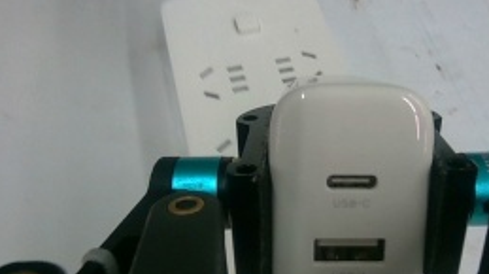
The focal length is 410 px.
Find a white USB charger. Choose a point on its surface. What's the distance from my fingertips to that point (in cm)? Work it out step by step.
Where the fingertips would meet: pixel (333, 186), depth ≈ 11.2 cm
White USB charger: pixel (350, 210), depth ≈ 8.8 cm
Forward = object depth − fingertip depth = 8.8 − 11.2 = -2.4 cm
Right of the fingertips ≈ 0.2 cm
Down from the fingertips ≈ 0.4 cm
Straight-line distance = √(forward² + right² + down²) = √((-2.4)² + 0.2² + 0.4²) = 2.4 cm
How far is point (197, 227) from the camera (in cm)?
7.0
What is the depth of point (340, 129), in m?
0.087
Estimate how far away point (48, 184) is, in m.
0.202
